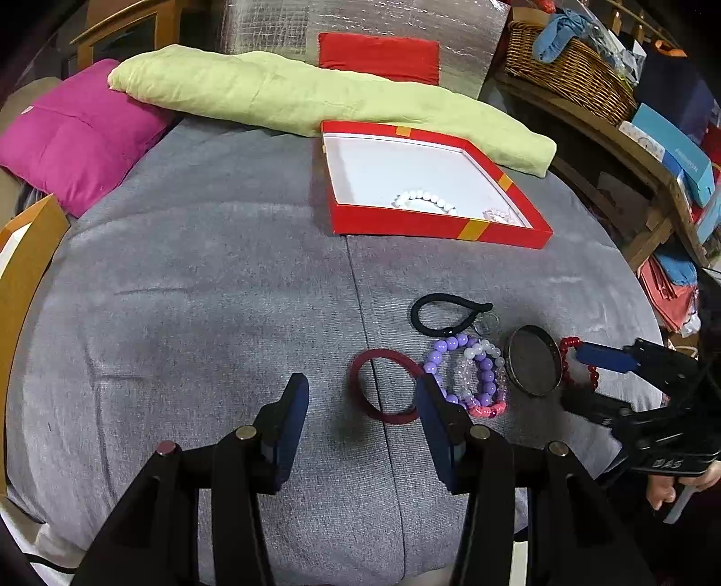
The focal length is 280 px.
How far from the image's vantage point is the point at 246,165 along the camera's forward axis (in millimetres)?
297

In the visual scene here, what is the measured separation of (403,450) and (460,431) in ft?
0.278

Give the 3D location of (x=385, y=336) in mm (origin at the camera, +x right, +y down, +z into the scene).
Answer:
(17, 18, 186)

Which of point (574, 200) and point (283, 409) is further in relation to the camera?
point (574, 200)

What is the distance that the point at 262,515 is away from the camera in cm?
11.6

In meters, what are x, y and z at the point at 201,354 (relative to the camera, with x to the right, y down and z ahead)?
(-0.102, 0.029, 0.155)

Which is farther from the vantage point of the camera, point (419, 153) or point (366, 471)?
point (419, 153)

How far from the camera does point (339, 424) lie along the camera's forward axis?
0.150 m

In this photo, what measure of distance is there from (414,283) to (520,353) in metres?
0.106

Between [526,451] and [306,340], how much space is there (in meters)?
0.140

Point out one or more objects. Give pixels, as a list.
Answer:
- dark red hair band (382, 386)
- white bead bracelet (423, 195)

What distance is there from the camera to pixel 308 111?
1.113 ft

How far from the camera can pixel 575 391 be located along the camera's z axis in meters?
0.184

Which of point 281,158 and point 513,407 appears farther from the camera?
point 281,158

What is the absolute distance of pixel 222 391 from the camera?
0.147m

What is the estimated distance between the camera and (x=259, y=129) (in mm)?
358

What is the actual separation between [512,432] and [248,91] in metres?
0.510

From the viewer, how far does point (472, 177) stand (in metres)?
0.364
